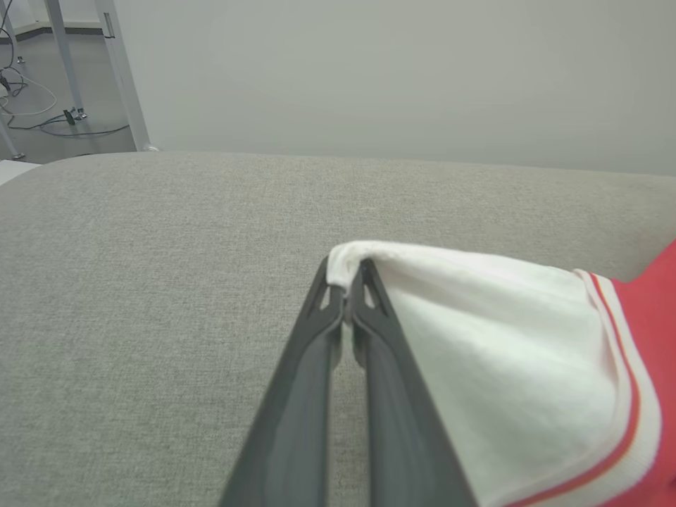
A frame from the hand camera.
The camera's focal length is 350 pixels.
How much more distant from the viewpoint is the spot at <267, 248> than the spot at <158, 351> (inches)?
2.5 in farther.
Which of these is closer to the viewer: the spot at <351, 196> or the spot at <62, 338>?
Closer: the spot at <62, 338>
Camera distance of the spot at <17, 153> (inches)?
The spot at <17, 153> sits about 42.2 in away.
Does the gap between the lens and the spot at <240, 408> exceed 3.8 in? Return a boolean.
True
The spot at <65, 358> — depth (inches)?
7.1 in, roughly.
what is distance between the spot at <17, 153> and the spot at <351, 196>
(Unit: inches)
approx 52.8 in
